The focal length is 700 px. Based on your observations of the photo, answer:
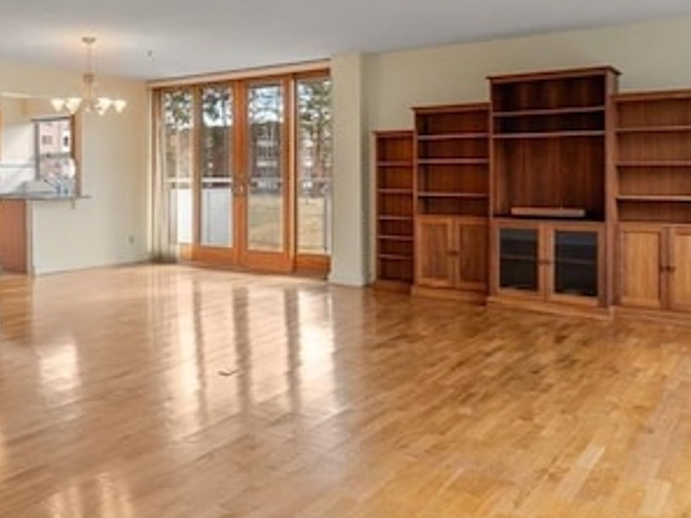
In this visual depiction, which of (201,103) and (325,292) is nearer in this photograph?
(325,292)

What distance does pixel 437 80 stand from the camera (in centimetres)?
735

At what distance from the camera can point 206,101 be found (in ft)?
29.5

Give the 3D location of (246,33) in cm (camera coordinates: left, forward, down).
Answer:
(91, 617, -206)

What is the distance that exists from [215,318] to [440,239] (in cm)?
249

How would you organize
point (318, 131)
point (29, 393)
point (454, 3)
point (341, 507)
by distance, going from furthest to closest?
point (318, 131) → point (454, 3) → point (29, 393) → point (341, 507)

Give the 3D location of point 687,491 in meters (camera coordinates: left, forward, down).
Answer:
(-1.27, 3.02, 0.86)

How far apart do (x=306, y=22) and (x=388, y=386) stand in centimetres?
326

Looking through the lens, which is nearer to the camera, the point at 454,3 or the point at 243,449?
the point at 243,449

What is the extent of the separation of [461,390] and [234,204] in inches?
211

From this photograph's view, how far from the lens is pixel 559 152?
6.72m

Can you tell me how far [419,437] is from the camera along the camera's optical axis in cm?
342

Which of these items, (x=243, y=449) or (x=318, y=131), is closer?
(x=243, y=449)

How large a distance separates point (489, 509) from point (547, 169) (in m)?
4.57

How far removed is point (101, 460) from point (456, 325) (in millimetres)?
3454

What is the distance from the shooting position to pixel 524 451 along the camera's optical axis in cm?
332

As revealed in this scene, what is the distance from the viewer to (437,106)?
710cm

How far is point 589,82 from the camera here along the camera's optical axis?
6.50 metres

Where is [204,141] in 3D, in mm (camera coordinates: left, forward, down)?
(1886, 9060, -1565)

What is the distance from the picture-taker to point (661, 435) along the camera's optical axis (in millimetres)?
3607

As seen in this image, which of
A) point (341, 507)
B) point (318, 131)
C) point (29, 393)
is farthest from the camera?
point (318, 131)

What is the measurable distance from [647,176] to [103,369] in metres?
4.76

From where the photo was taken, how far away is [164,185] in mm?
9481
